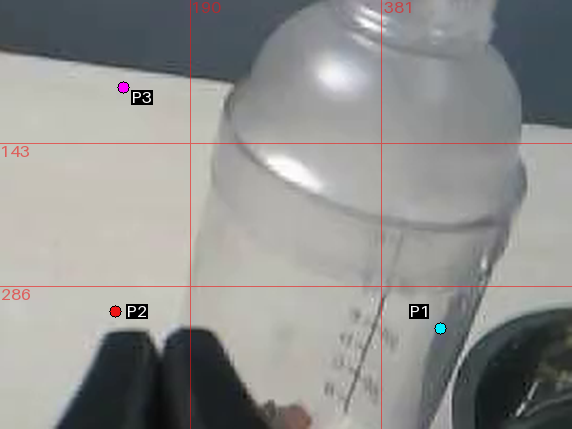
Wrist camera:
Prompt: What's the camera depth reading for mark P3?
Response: approx. 668 millimeters

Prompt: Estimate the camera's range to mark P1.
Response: approx. 300 millimeters

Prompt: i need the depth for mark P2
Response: approx. 470 millimeters

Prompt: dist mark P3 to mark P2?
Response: approx. 237 millimeters

